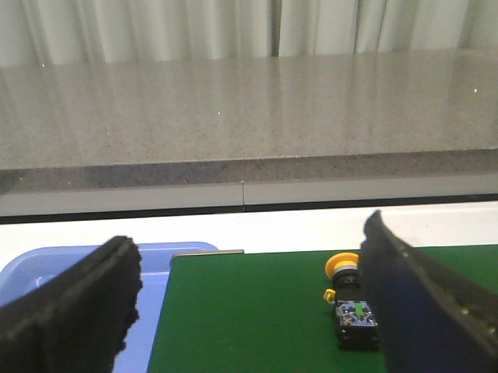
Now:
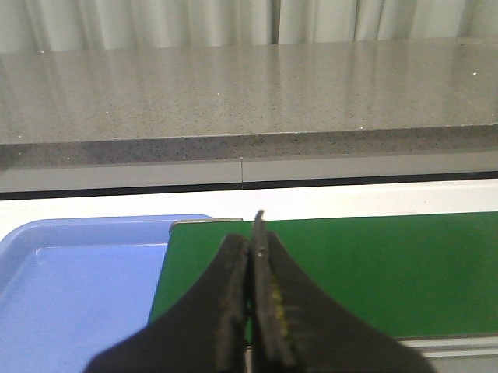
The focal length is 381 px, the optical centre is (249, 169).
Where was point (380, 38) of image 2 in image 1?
[380, 50]
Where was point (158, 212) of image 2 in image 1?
[159, 237]
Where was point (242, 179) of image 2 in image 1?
[243, 202]
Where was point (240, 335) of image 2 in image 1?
out of view
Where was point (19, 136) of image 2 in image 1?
[20, 160]
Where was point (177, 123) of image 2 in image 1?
[177, 145]
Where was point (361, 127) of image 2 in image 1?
[362, 151]
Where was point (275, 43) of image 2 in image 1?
[275, 55]
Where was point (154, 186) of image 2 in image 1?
[155, 209]
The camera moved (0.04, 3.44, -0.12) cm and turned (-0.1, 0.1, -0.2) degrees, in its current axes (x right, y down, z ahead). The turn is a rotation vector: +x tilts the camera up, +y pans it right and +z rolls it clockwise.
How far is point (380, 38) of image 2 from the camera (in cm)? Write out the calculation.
Same point in image 1: (380, 50)
Lens distortion: small
With the camera's turn undone = (380, 50) rotated by (0.1, -0.1, 0.2) degrees = (380, 50)
Parallax in y = 50 - 38 = 12 px
Pixels from centre = 50 - 169 = -119 px
Depth = (focal length · move down - pixels from centre · move ahead) / parallax = (381 · 3.44 - (-119) · (-0.12)) / 12 = (1310.64 - 14.28) / 12 = 1296.36 / 12 = 108.0 cm
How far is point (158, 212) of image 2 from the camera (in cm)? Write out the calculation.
Same point in image 1: (159, 237)
Lens distortion: small
With the camera's turn undone = (159, 237) rotated by (0.1, -0.1, 0.2) degrees = (158, 236)
Parallax in y = 236 - 212 = 24 px
Pixels from centre = 236 - 169 = 67 px
Depth = (focal length · move down - pixels from centre · move ahead) / parallax = (381 · 3.44 - 67 · (-0.12)) / 24 = (1310.64 - (-8.04)) / 24 = 1318.68 / 24 = 54.9 cm
